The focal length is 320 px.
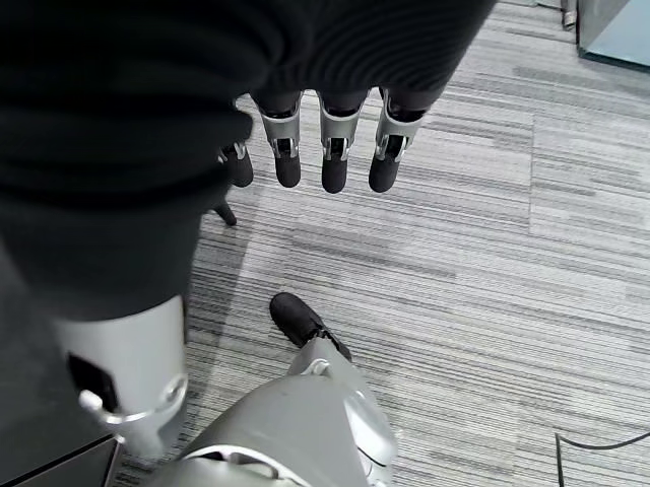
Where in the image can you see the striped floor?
[489, 264]

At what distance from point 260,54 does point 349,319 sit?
0.56 meters

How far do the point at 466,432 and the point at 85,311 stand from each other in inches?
25.00

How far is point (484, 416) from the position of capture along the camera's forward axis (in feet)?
1.79

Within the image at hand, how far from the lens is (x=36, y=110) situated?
0.04 metres

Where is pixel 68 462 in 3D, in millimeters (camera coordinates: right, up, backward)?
(-210, -179, -279)

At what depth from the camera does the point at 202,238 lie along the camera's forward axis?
0.64 m

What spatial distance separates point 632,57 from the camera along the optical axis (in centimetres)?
67.8

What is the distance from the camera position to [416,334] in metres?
0.58

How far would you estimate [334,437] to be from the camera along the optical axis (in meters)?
0.15

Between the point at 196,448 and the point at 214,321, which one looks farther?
the point at 214,321

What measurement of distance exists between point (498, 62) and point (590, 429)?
763 millimetres

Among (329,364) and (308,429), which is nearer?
(308,429)

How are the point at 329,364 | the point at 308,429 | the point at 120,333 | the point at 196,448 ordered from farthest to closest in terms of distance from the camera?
the point at 329,364, the point at 308,429, the point at 196,448, the point at 120,333

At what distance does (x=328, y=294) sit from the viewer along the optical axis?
60.7 cm

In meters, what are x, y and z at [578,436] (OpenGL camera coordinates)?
(0.451, -0.300, -0.534)

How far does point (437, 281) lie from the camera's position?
0.61 metres

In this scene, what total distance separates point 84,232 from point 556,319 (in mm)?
728
